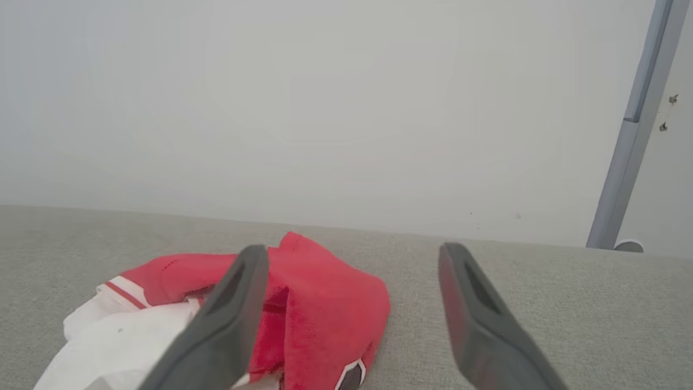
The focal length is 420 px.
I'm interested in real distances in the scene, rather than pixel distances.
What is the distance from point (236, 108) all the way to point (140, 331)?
0.406 metres

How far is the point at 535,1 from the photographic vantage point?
48.2cm

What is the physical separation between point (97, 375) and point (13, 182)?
0.644 metres

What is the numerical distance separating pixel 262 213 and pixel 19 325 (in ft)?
1.189

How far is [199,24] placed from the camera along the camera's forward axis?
1.764 ft

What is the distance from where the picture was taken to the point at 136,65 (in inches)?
22.45

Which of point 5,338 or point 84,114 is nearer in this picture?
point 5,338

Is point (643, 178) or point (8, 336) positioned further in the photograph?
point (643, 178)

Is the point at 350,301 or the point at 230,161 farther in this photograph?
the point at 230,161

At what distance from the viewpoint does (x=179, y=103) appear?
588mm

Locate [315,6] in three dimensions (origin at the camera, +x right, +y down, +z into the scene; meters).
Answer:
(-0.039, -0.235, 0.514)

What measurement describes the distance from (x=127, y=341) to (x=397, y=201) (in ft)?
1.444

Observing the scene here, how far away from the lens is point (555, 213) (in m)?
0.592

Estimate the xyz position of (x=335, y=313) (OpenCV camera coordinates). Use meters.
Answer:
(-0.006, 0.067, 0.238)

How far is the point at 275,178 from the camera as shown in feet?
2.037

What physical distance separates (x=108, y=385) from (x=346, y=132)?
42.9 centimetres

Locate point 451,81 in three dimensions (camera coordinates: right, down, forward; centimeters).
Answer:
(13.4, -14.6, 53.4)

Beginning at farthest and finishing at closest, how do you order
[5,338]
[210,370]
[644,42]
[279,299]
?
[644,42], [5,338], [279,299], [210,370]

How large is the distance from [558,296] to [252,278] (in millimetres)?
328

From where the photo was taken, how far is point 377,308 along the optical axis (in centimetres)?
29.0

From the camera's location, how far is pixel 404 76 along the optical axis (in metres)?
0.538

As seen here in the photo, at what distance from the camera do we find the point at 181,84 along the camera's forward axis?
1.890 feet

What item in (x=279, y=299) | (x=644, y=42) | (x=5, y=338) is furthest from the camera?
(x=644, y=42)
